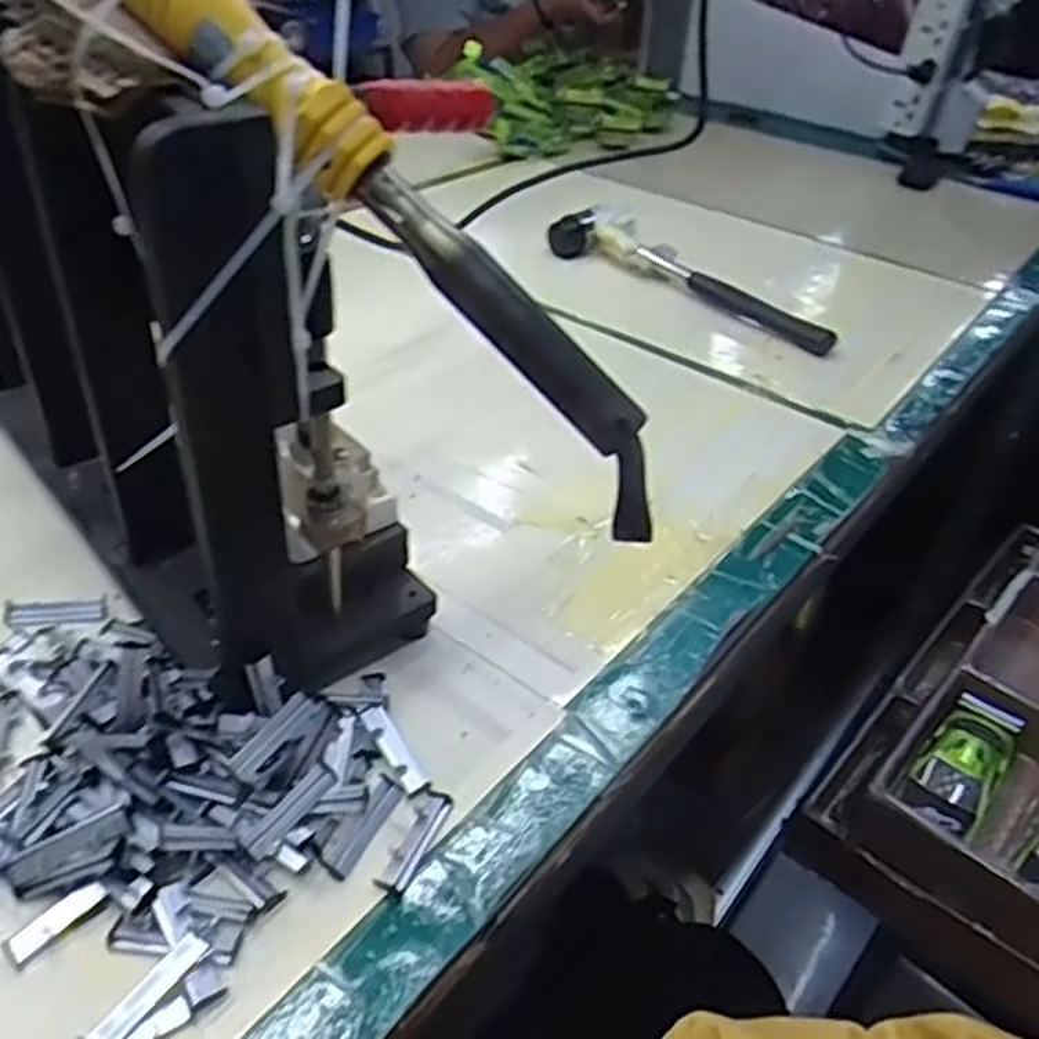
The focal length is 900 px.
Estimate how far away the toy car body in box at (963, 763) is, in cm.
60.3
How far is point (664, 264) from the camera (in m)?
0.72
